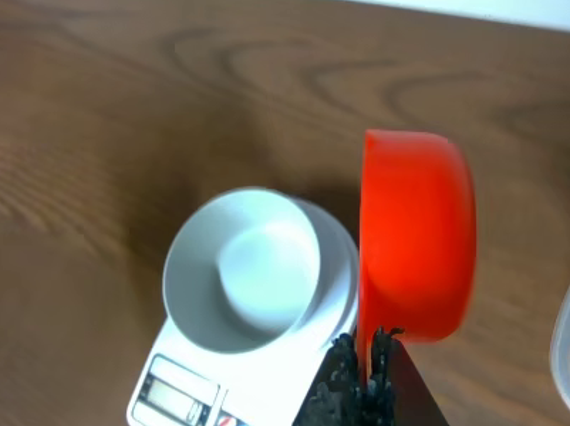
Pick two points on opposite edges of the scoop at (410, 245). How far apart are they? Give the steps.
Actual span ≈ 2.7 cm
Opposite edges: (359, 244), (474, 247)
Span in the image = √((474 - 359)² + (247 - 244)²) = 115 px
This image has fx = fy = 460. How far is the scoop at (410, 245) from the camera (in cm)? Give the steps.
Depth = focal length × actual span / span in the image = 460 × 2.7 / 115 = 10.8 cm
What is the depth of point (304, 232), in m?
0.343
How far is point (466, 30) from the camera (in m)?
0.463
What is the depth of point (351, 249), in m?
0.373
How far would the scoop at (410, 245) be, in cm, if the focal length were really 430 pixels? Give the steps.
Depth = focal length × actual span / span in the image = 430 × 2.7 / 115 = 10.1 cm
